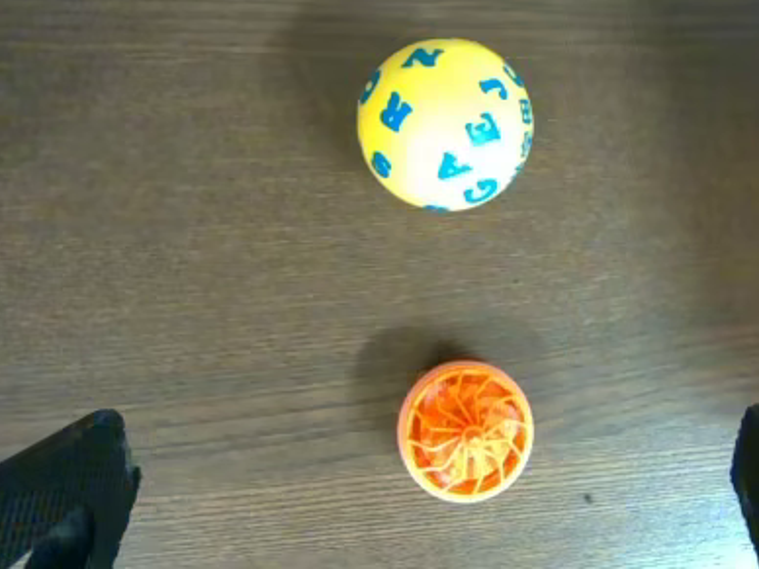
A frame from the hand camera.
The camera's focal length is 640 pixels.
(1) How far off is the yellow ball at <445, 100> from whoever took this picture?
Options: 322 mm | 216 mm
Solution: 216 mm
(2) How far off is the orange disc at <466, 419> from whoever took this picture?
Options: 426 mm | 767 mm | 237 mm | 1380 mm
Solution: 237 mm
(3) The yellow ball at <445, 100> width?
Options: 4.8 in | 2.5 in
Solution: 2.5 in
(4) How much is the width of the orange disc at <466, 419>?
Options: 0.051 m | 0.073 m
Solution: 0.051 m
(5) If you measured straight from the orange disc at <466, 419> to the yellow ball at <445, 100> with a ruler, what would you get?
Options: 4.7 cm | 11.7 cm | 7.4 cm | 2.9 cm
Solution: 11.7 cm
